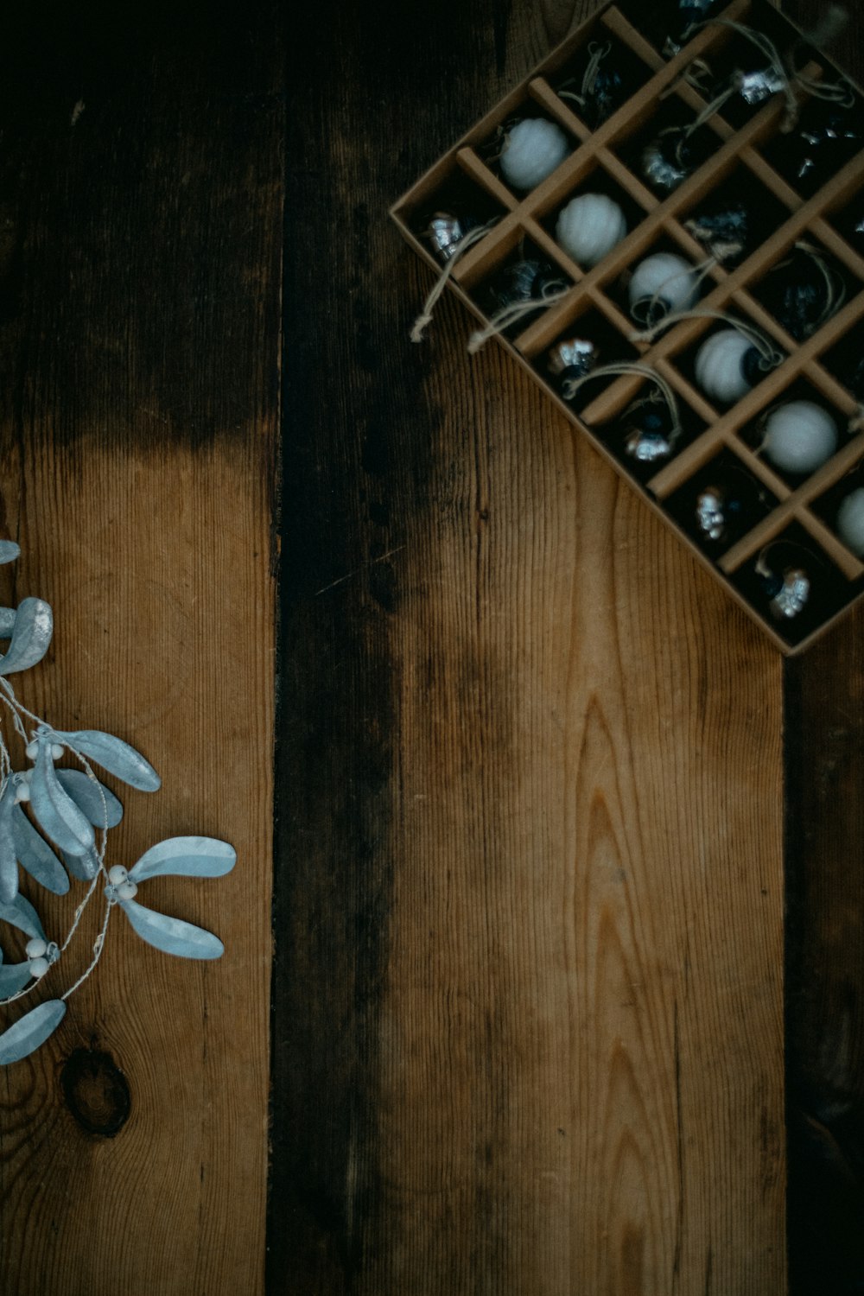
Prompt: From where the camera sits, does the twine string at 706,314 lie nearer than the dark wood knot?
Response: yep

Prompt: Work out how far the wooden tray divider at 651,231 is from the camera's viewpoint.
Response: approximately 0.387 m

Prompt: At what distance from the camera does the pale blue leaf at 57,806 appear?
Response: approximately 0.428 m

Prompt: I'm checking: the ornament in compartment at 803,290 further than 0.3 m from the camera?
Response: yep

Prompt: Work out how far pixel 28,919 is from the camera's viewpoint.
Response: approximately 0.436 m

